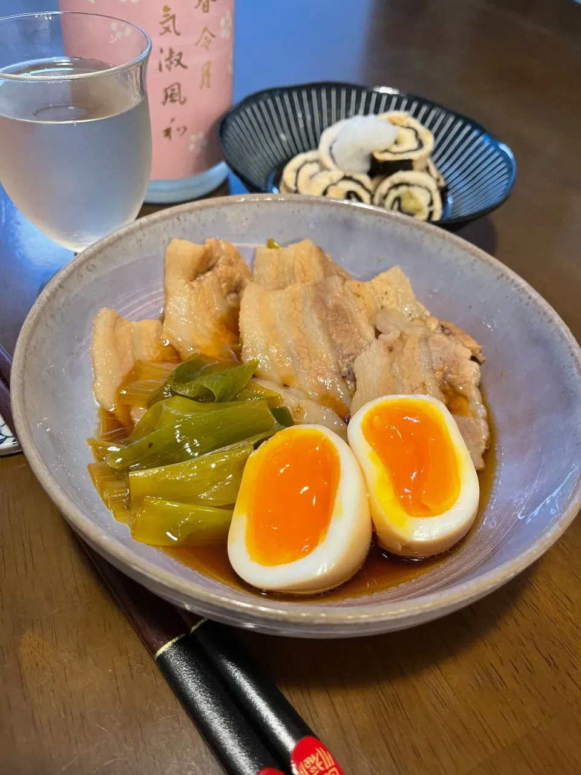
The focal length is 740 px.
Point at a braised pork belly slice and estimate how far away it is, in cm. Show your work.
Pixel: (425, 371)
Edges: (376, 323), (489, 432)
Apparent size = sqrt((489 - 376)^2 + (432 - 323)^2) = 157 px
True size: about 5.6 cm
Distance = focal length * true size / apparent size = 740 * 5.6 / 157 = 26.4 cm
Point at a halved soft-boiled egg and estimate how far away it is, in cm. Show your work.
Pixel: (301, 514)
Edges: (285, 591), (318, 425)
Apparent size = sqrt((318 - 285)^2 + (591 - 425)^2) = 169 px
True size: about 4.9 cm
Distance = focal length * true size / apparent size = 740 * 4.9 / 169 = 21.5 cm
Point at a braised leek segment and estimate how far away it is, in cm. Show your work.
Pixel: (195, 436)
Edges: (108, 464), (271, 412)
Apparent size = sqrt((271 - 108)^2 + (464 - 412)^2) = 171 px
True size: about 5.4 cm
Distance = focal length * true size / apparent size = 740 * 5.4 / 171 = 23.4 cm
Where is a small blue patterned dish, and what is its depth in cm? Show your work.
Pixel: (333, 102)
Edges: (224, 118), (514, 165)
Apparent size = sqrt((514 - 224)^2 + (165 - 118)^2) = 294 px
True size: about 14.7 cm
Distance = focal length * true size / apparent size = 740 * 14.7 / 294 = 37.0 cm
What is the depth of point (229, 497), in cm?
22.4
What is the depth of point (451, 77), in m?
0.506
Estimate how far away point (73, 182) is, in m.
0.266
